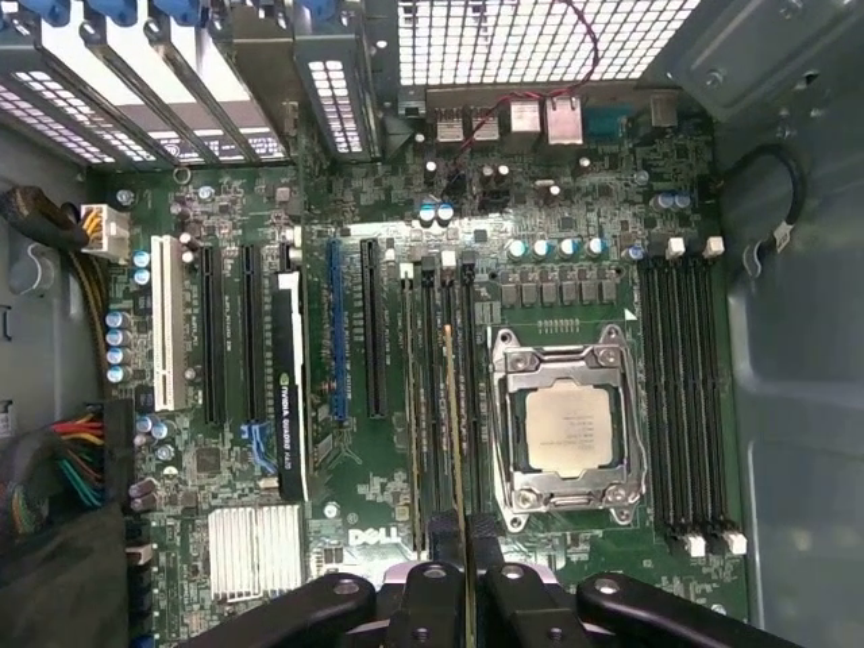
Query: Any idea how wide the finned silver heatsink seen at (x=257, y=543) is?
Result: Roughly 4.4 centimetres
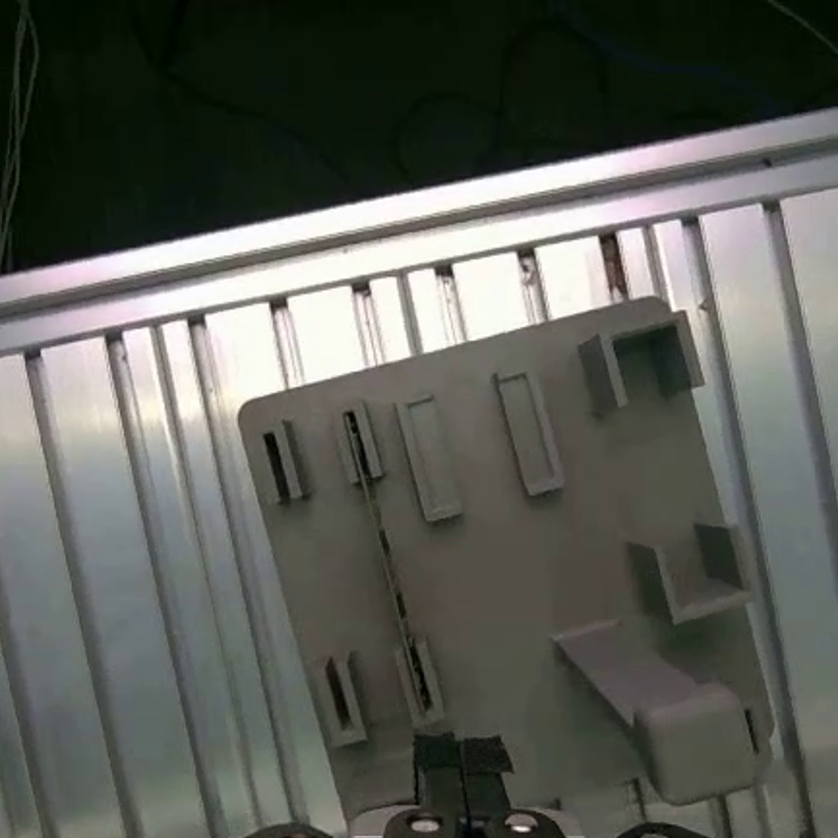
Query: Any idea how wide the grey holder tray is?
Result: Roughly 20.0 centimetres
